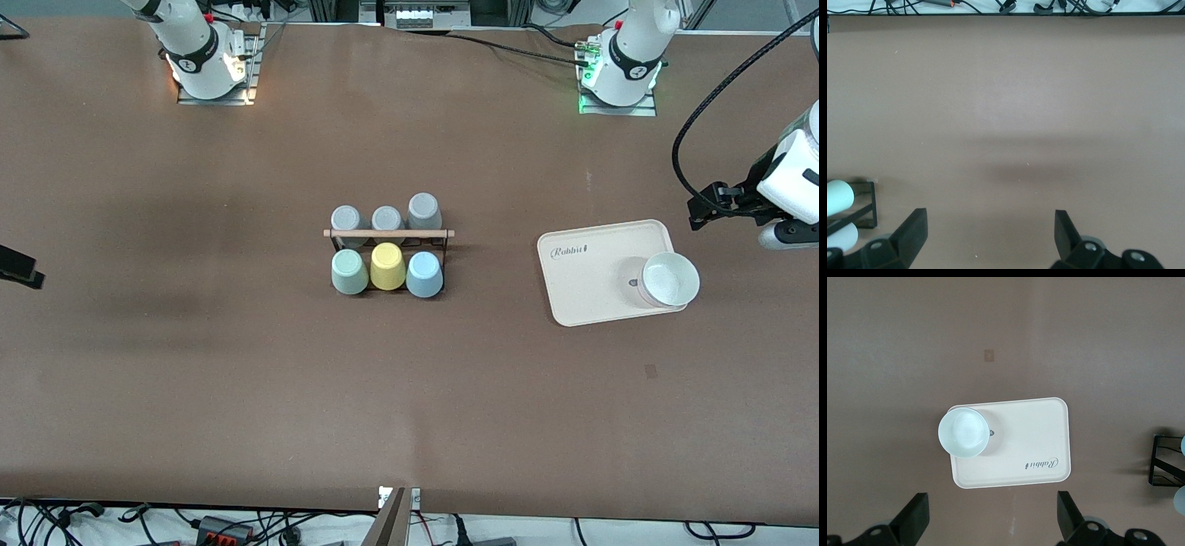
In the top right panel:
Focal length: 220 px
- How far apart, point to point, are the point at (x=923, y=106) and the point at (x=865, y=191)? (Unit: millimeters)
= 289
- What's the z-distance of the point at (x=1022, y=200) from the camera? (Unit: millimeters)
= 576
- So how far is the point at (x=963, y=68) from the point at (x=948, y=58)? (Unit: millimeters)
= 47
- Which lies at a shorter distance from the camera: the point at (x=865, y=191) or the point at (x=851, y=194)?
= point at (x=851, y=194)
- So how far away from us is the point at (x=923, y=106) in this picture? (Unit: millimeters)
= 568
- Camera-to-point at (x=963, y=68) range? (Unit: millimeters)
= 552
